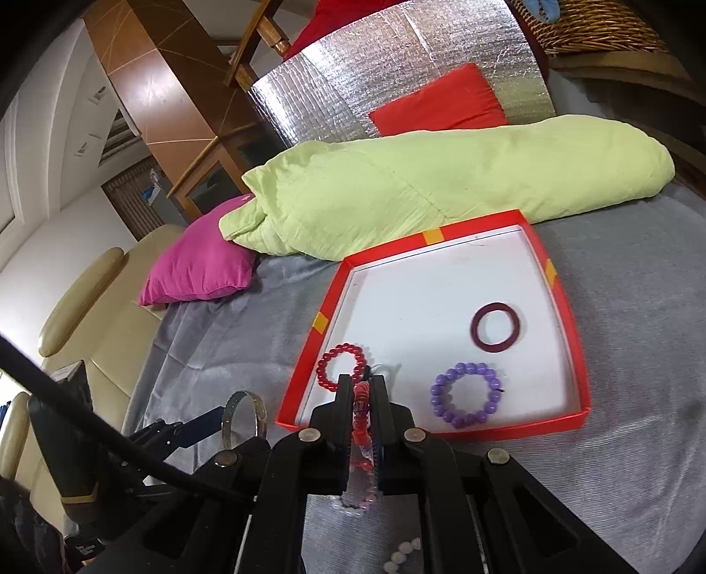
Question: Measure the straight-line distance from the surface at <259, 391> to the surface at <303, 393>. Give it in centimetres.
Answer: 10cm.

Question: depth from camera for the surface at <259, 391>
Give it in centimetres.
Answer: 34cm.

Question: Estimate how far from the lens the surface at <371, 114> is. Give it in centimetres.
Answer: 75cm.

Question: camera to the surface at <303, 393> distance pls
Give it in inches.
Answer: 11in.

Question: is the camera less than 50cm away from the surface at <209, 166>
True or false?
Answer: False.

